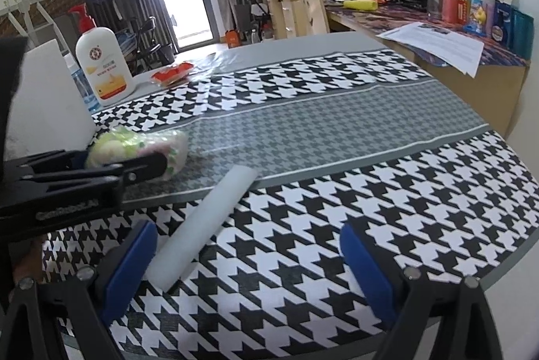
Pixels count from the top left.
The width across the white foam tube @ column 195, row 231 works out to 0.02 m.
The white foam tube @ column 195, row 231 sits 0.15 m from the camera.
